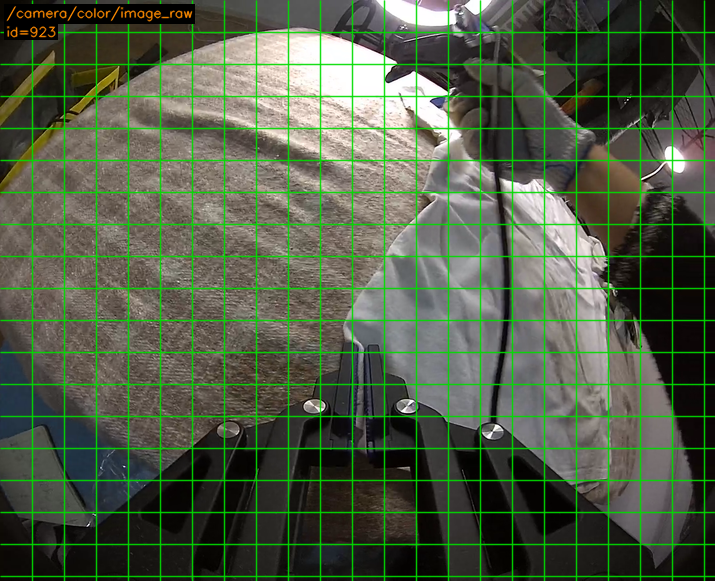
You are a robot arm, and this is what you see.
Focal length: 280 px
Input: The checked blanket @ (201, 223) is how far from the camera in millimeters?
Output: roughly 122 millimetres
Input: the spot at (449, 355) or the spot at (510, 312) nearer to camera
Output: the spot at (449, 355)
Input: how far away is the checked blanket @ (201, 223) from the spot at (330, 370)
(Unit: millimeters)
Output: roughly 98 millimetres
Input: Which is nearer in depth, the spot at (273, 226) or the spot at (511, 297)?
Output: the spot at (273, 226)
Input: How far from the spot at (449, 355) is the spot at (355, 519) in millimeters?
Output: roughly 99 millimetres
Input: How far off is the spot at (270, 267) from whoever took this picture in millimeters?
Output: roughly 129 millimetres
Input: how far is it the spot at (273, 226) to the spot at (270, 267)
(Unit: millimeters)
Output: roughly 24 millimetres
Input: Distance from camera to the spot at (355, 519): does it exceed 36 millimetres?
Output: yes
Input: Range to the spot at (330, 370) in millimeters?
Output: roughly 119 millimetres
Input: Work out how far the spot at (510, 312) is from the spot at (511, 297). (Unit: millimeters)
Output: roughly 15 millimetres
